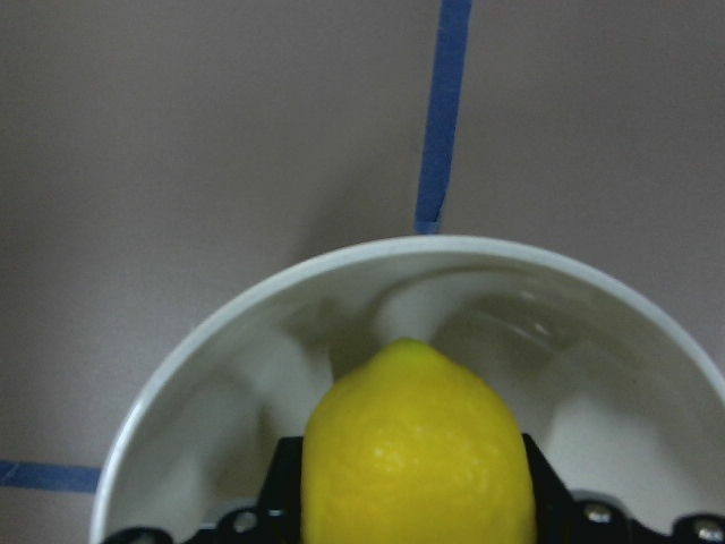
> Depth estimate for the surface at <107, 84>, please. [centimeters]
16.8
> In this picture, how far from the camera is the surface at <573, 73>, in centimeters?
16.9
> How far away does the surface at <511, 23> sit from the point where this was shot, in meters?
0.167
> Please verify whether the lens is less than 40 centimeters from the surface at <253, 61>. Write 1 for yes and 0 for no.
1
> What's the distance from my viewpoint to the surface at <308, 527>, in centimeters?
11.3
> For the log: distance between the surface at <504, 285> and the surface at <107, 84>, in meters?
0.139
